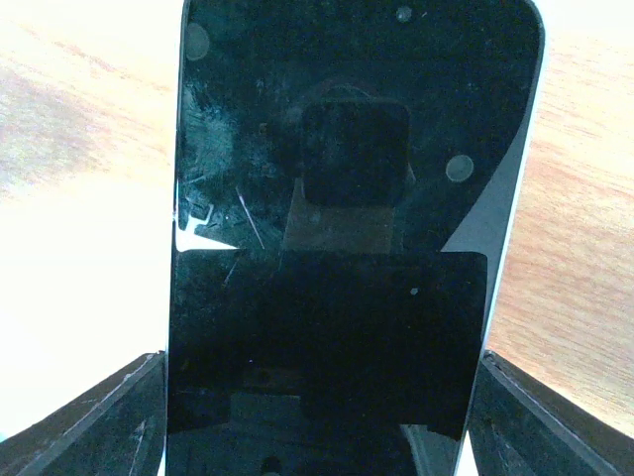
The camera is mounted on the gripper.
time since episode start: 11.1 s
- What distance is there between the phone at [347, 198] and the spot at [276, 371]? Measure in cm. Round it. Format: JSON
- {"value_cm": 4}
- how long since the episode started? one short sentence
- It has been 11.1 s since the episode started.
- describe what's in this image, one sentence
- A black smartphone with a dark, reflective screen lies on a light wood-grain surface, with ridged dark gripper fingers on either side at the bottom.
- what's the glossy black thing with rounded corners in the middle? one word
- Phone
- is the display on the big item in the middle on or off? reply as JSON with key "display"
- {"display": "off"}
